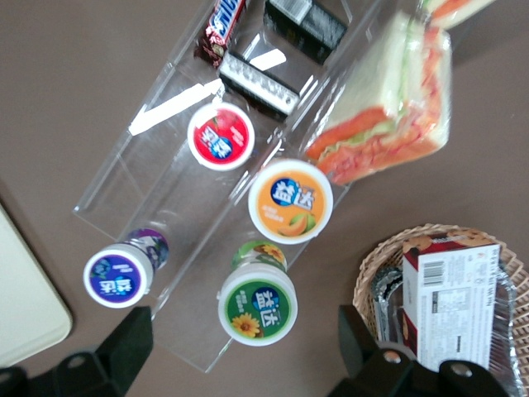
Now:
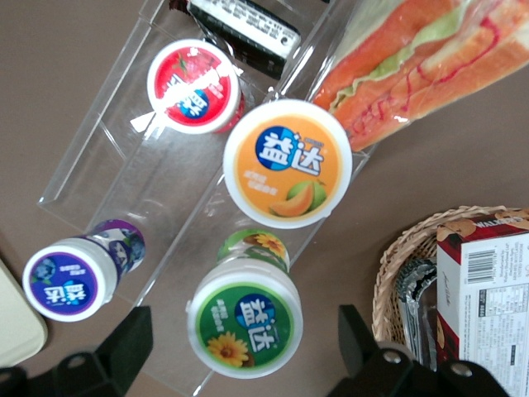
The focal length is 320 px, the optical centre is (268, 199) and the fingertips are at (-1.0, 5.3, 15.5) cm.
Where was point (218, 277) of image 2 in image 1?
[241, 275]
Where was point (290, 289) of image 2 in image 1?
[290, 284]
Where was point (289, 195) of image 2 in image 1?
[291, 222]
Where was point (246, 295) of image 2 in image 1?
[260, 288]
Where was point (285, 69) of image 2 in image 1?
[288, 121]
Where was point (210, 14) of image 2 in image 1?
[234, 80]
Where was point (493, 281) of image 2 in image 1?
[443, 285]
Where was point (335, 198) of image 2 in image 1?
[322, 224]
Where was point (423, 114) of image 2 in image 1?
[383, 167]
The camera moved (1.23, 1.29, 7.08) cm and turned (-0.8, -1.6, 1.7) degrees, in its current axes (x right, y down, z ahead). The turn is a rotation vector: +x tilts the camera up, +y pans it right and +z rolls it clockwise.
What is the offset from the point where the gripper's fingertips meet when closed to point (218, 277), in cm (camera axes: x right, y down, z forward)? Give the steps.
Match in image 1: (241, 275)
Lens distortion: small
Corrected for the turn = (241, 275) rotated by (0.8, 1.6, -1.7) degrees = (252, 271)
Disparity in x = 252 - 218 = 34 px
Pixels from centre = 252 - 268 = -16 px
Depth = (focal length · move right - pixels from centre · move ahead) / disparity = (320 · 1.23 - (-16) · 7.08) / 34 = (393.6 - (-113.28)) / 34 = 506.88 / 34 = 14.9 cm
Right of the camera = (x - centre x) · depth / focal length = (218 - 268) · 14.9 / 320 = -2.3 cm
Down from the camera = (y - centre y) · depth / focal length = (277 - 199) · 14.9 / 320 = 3.6 cm
Offset = (right, down, depth) - fingertips = (-2.3, 3.6, 14.9) - (-1.0, 5.3, 15.5) = (-1.3, -1.7, -0.6) cm
Would the fingertips close on that exact spot? maybe
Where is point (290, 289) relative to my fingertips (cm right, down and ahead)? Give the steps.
Match in image 1: (290, 284)
Lens distortion: small, but there's too little parallax to triangulate reliably
Estimated depth ≈ 15.1 cm
Right of the camera = (x - centre x) · depth / focal length = (290 - 268) · 15.1 / 320 = 1.0 cm
Down from the camera = (y - centre y) · depth / focal length = (289 - 199) · 15.1 / 320 = 4.2 cm
Offset = (right, down, depth) - fingertips = (1.0, 4.2, 15.1) - (-1.0, 5.3, 15.5) = (2.0, -1.1, -0.4) cm
Would the fingertips close on that exact spot? maybe
